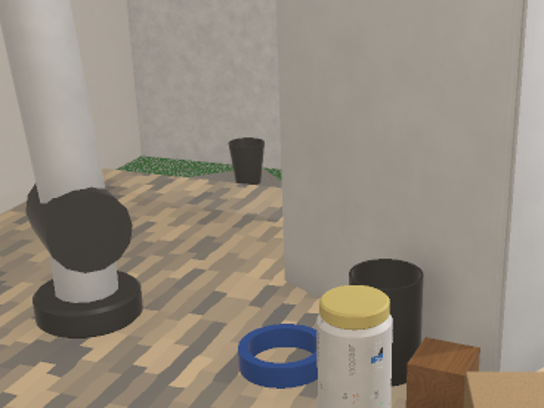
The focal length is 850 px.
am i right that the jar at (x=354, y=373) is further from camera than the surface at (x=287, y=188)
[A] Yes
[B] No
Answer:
[B] No
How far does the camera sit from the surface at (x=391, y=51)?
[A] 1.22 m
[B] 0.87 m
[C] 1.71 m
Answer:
[B] 0.87 m
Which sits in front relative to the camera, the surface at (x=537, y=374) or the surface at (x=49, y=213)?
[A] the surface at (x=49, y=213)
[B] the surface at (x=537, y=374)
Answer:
[B] the surface at (x=537, y=374)
